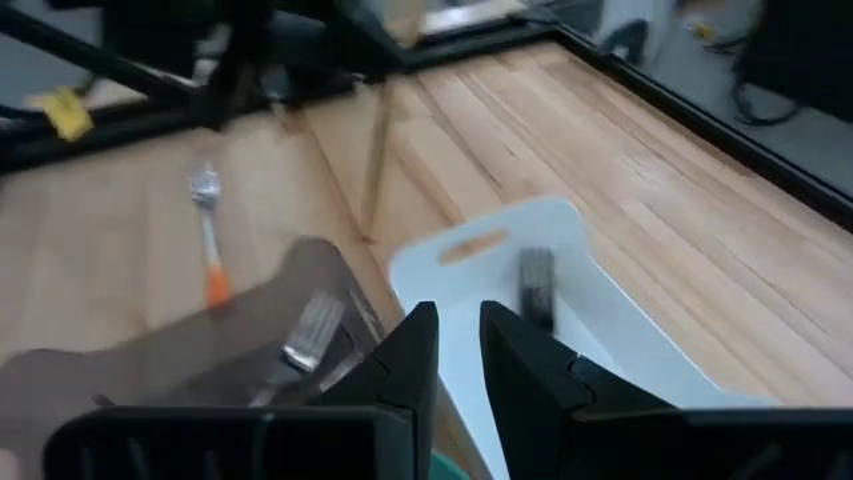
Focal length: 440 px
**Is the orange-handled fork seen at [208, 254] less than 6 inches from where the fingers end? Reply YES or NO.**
NO

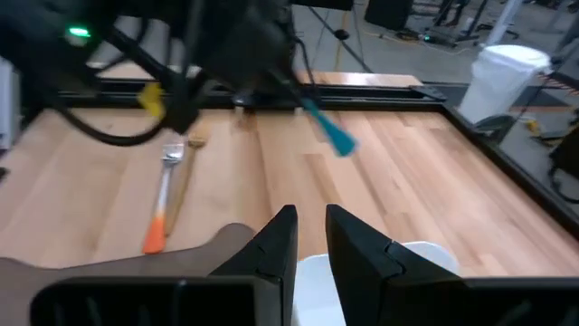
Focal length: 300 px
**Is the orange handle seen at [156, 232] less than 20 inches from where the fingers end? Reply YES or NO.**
YES

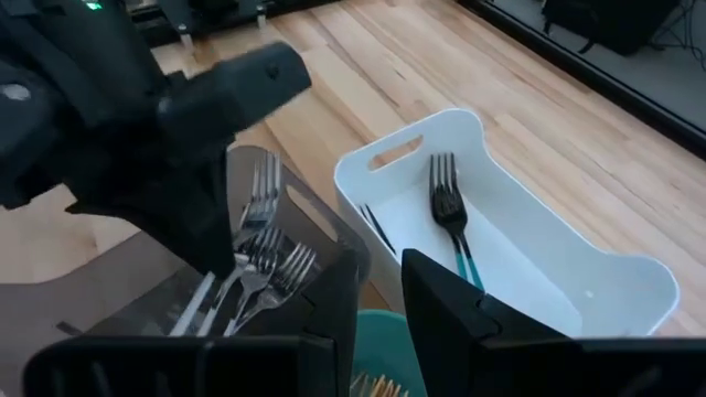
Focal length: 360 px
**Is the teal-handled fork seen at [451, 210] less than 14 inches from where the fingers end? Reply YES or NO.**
YES

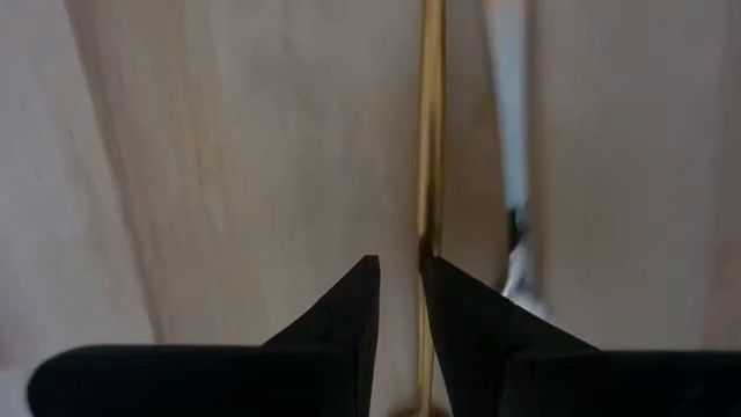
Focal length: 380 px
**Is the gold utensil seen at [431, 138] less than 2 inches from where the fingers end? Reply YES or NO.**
YES

